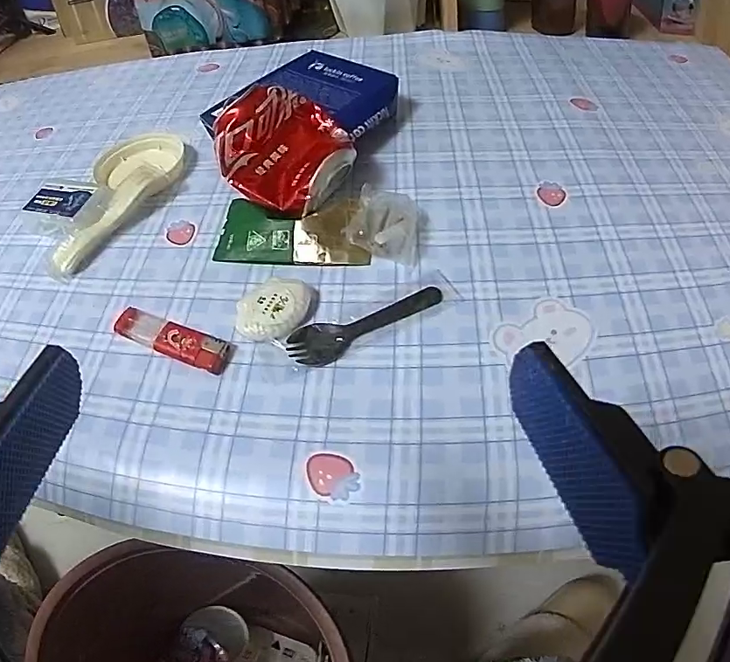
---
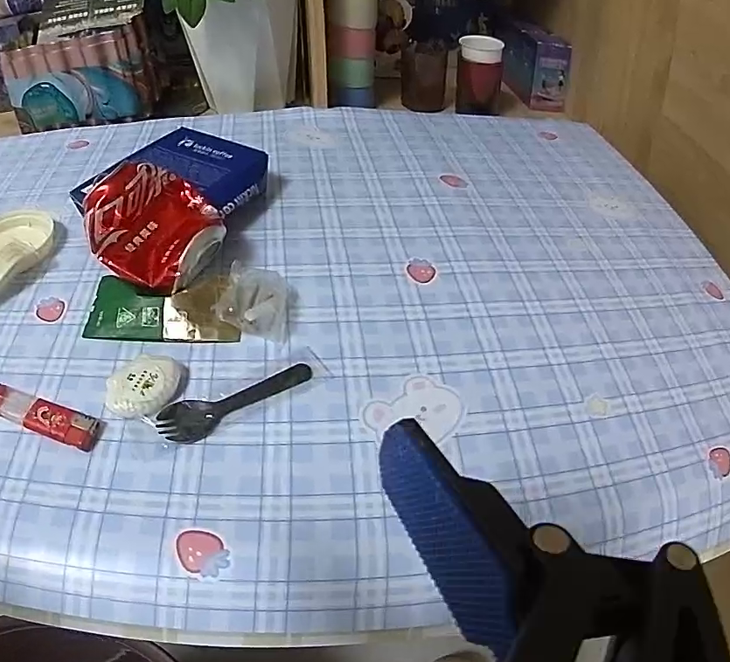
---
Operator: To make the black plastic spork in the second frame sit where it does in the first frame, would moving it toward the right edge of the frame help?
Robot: Yes
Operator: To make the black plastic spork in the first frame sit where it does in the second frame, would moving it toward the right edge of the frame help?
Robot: No
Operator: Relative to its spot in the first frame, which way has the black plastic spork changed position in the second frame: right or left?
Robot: Left
